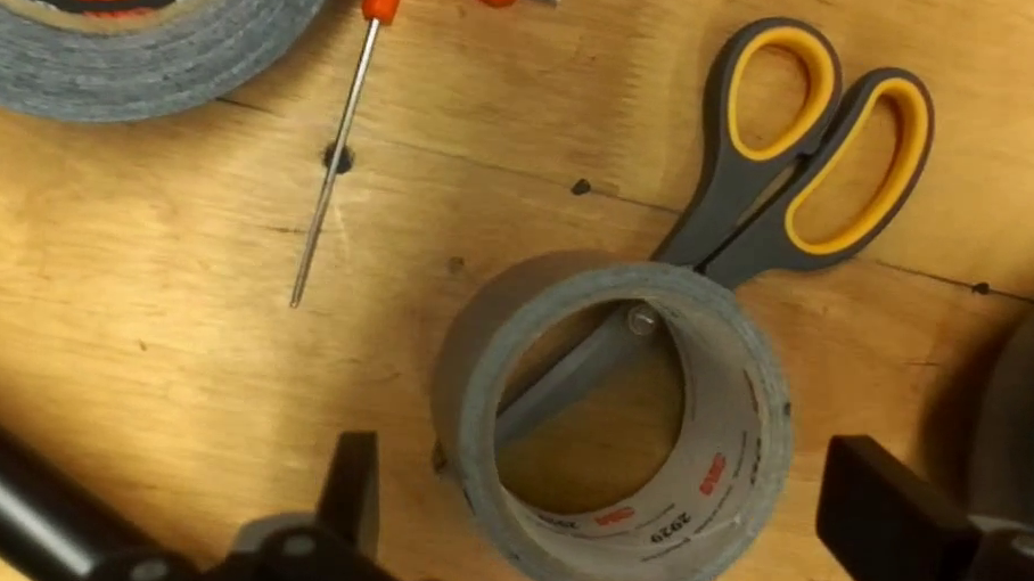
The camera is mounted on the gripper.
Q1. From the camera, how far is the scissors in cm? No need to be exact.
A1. 27

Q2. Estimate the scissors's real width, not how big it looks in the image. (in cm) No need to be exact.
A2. 7

